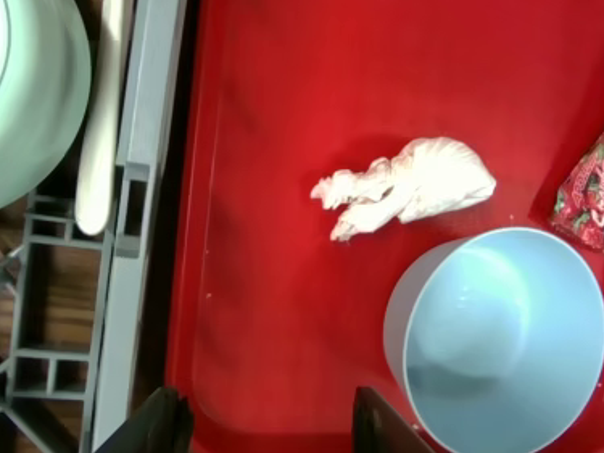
Before grasping, the arm should get the red tray near (x=469, y=39) into the image centre. Should the camera yaw left or right? right
In a selfie-style mirrored version of this photo, is the red tray near (x=469, y=39) on the right side? no
